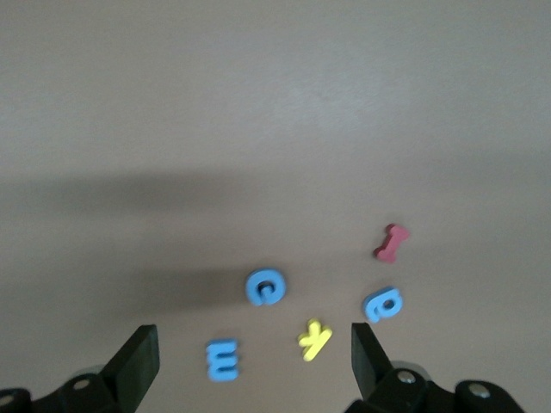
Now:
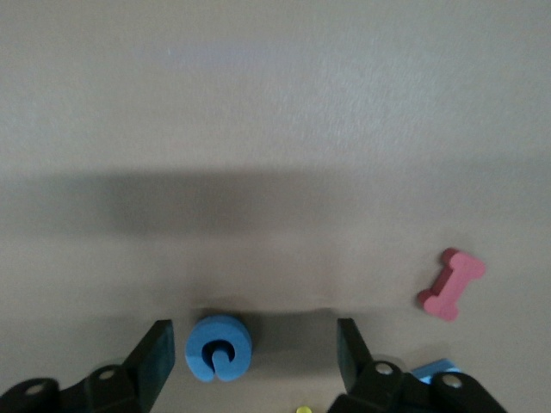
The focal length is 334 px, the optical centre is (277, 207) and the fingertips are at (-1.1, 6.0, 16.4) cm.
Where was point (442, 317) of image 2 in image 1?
[387, 261]
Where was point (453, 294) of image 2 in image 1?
[392, 249]
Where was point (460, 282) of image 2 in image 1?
[395, 242]
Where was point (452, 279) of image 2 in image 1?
[391, 240]
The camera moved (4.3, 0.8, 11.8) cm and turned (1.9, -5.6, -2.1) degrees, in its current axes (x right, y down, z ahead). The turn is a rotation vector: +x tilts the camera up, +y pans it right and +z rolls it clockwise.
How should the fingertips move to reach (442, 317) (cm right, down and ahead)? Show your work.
In image 1: (387, 261)
Lens distortion: small
Corrected for the turn = (387, 261) rotated by (-1.9, 5.6, 2.1) degrees = (423, 280)
Disparity in y = 280 - 317 = -37 px
Pixels from centre = 280 - 207 = 73 px
Depth = (focal length · move down - pixels from centre · move ahead) / disparity = (334 · 0.8 - 73 · 11.8) / (-37) = (267.2 - 861.4) / (-37) = -594.2 / (-37) = 16.1 cm
Right of the camera ≈ 8.1 cm
Down from the camera ≈ 5.4 cm
Offset = (right, down, depth) - fingertips = (8.1, 5.4, 16.1) - (-1.1, 6.0, 16.4) = (9.2, -0.6, -0.3) cm
Would closing now pinch that exact spot? no
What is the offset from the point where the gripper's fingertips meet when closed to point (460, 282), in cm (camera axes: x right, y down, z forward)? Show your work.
In image 1: (395, 242)
Lens distortion: small
Corrected for the turn = (395, 242) rotated by (-1.9, 5.6, 2.1) degrees = (432, 260)
Disparity in x = 432 - 460 = -28 px
Pixels from centre = 432 - 277 = 155 px
Depth = (focal length · move right - pixels from centre · move ahead) / disparity = (334 · 4.3 - 155 · 11.8) / (-28) = (1436.2 - 1829) / (-28) = -392.8 / (-28) = 14.0 cm
Right of the camera = (x - centre x) · depth / focal length = (460 - 277) · 14.0 / 334 = 7.7 cm
Down from the camera = (y - centre y) · depth / focal length = (282 - 207) · 14.0 / 334 = 3.1 cm
Offset = (right, down, depth) - fingertips = (7.7, 3.1, 14.0) - (-1.1, 6.0, 16.4) = (8.8, -2.9, -2.4) cm
Would closing now pinch that exact spot? no
